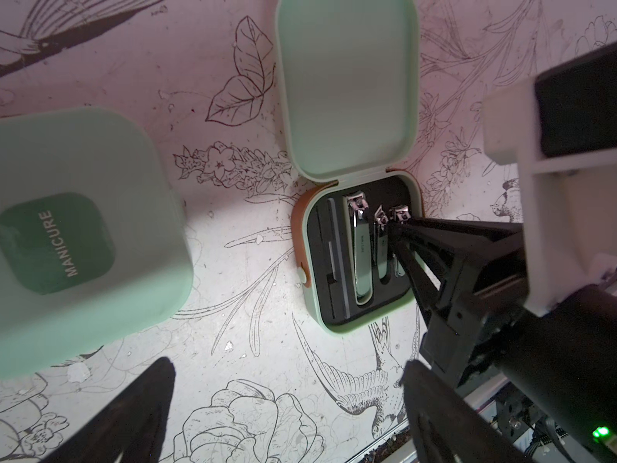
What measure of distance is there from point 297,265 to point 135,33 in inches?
6.53

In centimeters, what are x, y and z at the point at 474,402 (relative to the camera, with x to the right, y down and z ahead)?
(19.0, 18.4, 31.6)

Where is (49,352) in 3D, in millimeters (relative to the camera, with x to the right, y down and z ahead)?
(-125, 55, 117)

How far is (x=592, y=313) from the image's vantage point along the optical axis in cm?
11.9

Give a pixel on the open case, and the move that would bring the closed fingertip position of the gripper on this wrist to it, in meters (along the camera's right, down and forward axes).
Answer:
[309,257], offset (0.007, -0.032, 0.090)

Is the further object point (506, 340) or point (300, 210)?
point (300, 210)

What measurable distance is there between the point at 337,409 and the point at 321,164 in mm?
200

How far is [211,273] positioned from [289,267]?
56 mm

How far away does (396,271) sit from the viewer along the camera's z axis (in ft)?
0.739

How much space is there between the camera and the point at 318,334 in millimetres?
216

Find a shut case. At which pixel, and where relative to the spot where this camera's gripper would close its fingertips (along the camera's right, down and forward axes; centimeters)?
(53, 240), offset (-11.2, -4.5, 1.6)

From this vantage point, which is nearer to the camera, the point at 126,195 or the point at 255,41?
the point at 126,195

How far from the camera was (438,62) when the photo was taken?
22.9cm

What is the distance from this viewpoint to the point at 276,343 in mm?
201

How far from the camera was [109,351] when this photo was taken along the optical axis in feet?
0.499

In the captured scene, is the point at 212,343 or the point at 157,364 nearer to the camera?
the point at 157,364

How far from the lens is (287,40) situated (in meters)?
0.171

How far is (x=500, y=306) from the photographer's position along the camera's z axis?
0.389 feet

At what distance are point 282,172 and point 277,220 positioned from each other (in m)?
0.032
